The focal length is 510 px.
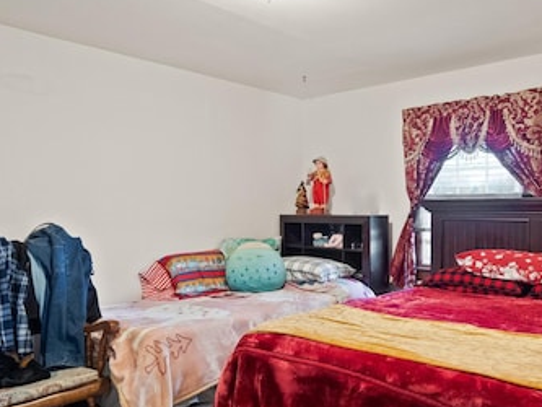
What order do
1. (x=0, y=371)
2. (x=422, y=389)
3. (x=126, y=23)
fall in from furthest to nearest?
(x=126, y=23)
(x=0, y=371)
(x=422, y=389)

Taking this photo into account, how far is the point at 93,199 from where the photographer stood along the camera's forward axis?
149 inches

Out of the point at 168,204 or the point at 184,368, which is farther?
the point at 168,204

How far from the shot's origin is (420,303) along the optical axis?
2907 mm

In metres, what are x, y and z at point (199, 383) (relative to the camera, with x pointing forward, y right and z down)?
(2.96, -0.40, 1.04)

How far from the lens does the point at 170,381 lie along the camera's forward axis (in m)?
2.82

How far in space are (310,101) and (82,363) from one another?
3288 millimetres

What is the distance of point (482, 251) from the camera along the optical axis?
11.2 feet

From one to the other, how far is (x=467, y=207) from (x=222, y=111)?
2265 millimetres

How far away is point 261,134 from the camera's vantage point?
16.0 feet

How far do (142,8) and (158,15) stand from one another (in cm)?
11

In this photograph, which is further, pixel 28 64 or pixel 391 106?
pixel 391 106

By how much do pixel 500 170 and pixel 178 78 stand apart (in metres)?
2.68

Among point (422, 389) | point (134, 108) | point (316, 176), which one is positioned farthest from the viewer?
point (316, 176)

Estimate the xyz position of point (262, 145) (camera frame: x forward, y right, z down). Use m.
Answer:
(4.89, -0.05, -0.55)

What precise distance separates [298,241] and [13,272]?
8.41ft

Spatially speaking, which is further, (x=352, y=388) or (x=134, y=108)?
(x=134, y=108)

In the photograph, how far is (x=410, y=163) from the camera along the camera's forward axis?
4.20m

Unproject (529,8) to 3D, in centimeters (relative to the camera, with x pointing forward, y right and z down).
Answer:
(272, 146, -110)

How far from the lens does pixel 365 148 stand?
4655mm

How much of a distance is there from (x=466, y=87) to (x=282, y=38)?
159 cm

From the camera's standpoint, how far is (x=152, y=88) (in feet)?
13.5

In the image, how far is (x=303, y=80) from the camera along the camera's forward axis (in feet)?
14.8
